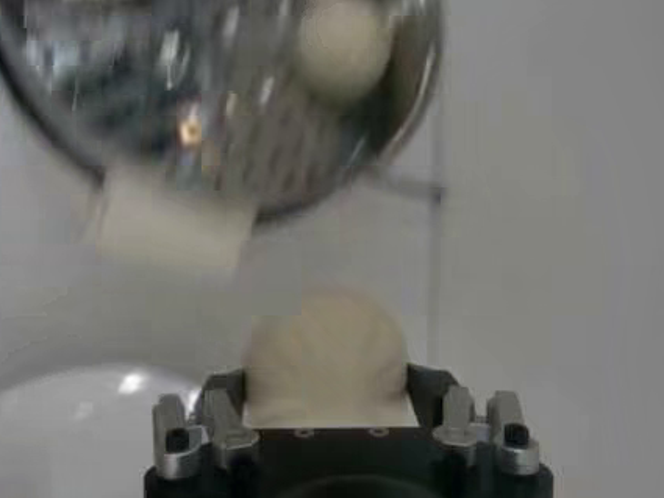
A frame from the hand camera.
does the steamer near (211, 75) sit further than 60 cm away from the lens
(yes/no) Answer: No.
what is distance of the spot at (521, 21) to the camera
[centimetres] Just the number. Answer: 68.1
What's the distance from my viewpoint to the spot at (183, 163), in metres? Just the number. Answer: 0.344
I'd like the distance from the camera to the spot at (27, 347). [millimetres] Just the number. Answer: 405
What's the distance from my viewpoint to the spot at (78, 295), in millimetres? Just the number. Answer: 429
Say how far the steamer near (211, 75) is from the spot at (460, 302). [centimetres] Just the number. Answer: 39.5
